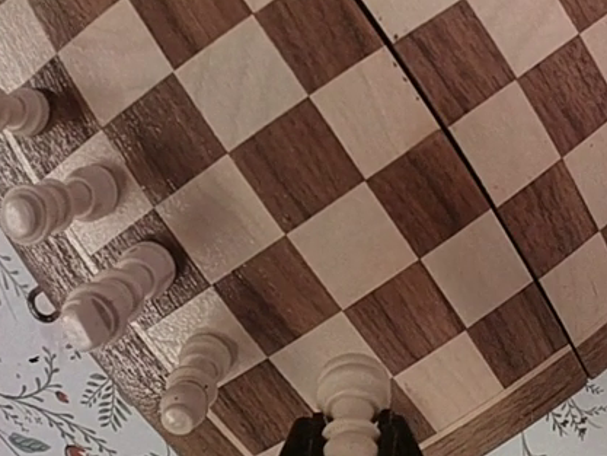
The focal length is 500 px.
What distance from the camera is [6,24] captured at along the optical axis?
0.141m

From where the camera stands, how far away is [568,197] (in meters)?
0.149

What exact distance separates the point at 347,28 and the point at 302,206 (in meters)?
0.056

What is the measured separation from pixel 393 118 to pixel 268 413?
10.8 cm

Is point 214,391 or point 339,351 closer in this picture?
point 214,391

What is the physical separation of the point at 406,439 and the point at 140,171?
0.112 m

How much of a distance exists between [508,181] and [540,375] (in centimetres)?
7.4

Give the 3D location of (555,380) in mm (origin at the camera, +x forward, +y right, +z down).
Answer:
(162, 92, 59)

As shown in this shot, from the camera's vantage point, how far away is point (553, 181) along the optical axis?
0.148 m

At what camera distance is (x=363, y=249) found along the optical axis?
0.504 ft

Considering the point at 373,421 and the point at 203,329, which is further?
the point at 203,329

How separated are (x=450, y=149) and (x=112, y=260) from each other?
114mm

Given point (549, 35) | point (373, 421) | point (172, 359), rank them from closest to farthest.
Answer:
1. point (373, 421)
2. point (549, 35)
3. point (172, 359)

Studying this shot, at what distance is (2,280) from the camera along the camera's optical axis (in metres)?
0.186

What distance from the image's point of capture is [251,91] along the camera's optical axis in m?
0.144

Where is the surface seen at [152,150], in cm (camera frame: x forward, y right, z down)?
(14.9, -4.7, -2.3)

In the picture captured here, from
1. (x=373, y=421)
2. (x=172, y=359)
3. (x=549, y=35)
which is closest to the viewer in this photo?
(x=373, y=421)

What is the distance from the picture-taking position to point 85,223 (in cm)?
15.4

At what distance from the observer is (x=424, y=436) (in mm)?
168

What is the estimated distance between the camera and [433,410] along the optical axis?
0.165 metres

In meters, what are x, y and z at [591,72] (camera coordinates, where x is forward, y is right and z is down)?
(0.140, 0.096, -0.051)

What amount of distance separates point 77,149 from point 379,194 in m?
0.098

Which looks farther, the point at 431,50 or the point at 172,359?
the point at 172,359
